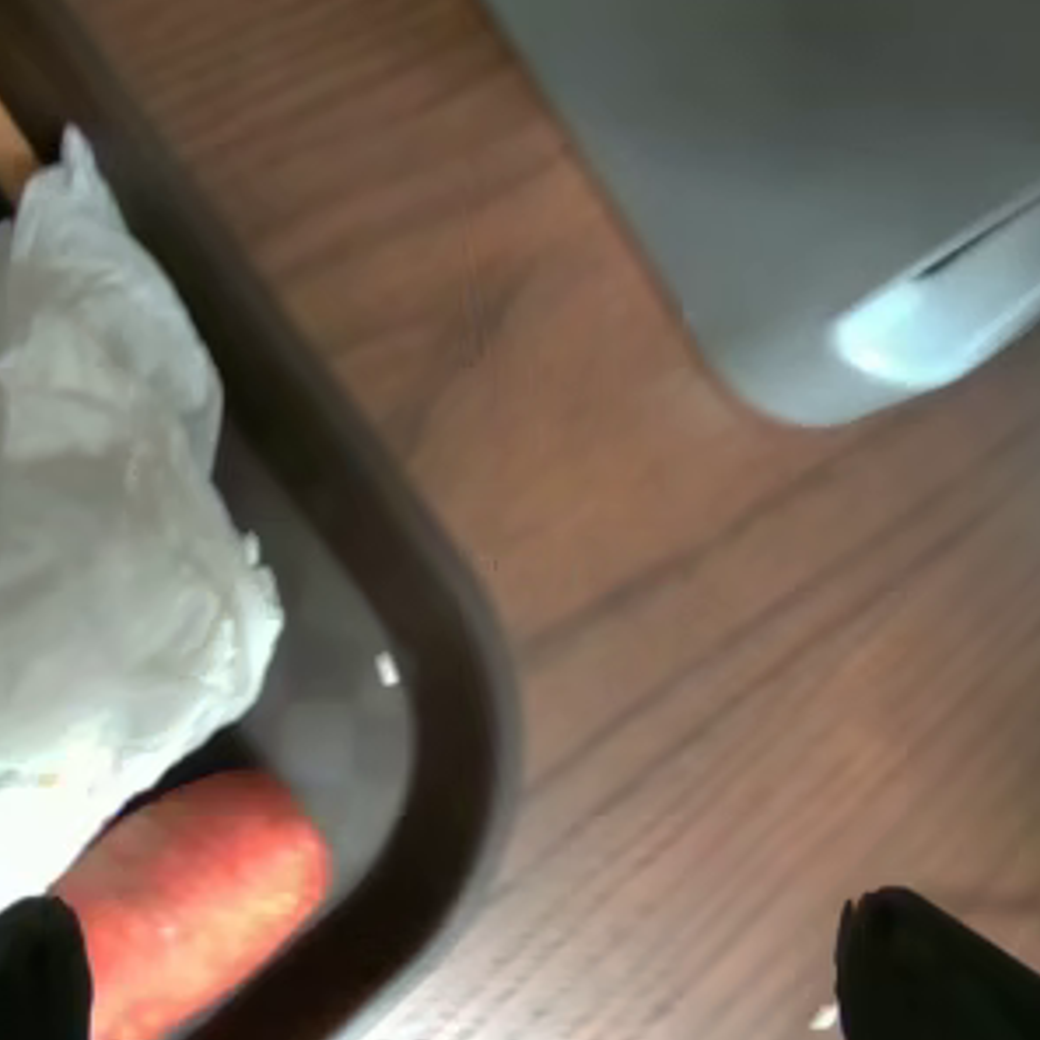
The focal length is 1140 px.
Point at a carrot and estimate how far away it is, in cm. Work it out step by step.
Location: (190, 887)
Opposite edges: (111, 827), (222, 993)
Size in pixels = √((222 − 111)² + (993 − 827)²) = 200 px
True size ≈ 2.8 cm
Distance from the camera = focal length × true size / size in pixels = 1140 × 2.8 / 200 = 16.0 cm
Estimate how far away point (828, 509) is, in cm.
23.3
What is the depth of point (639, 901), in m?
0.21
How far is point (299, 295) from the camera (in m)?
0.20
